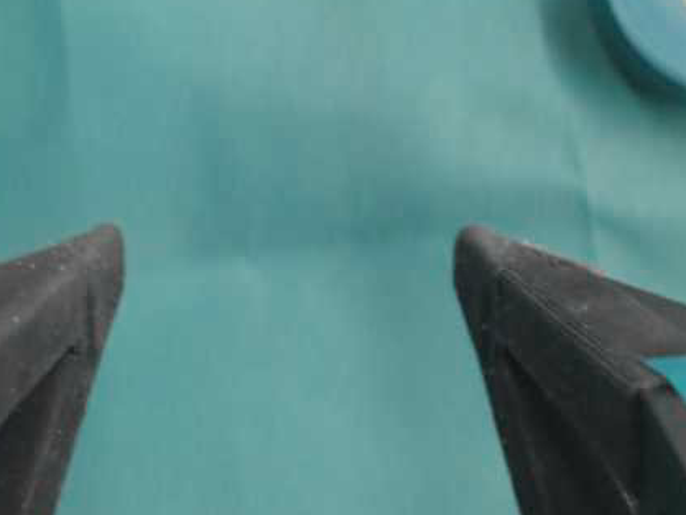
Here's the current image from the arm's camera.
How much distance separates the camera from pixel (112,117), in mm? about 279mm
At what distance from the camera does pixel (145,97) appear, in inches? about 11.0in
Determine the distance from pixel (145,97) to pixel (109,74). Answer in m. about 0.012m
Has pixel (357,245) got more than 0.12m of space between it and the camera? yes
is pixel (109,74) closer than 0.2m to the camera no
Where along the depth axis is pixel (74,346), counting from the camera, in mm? about 142mm
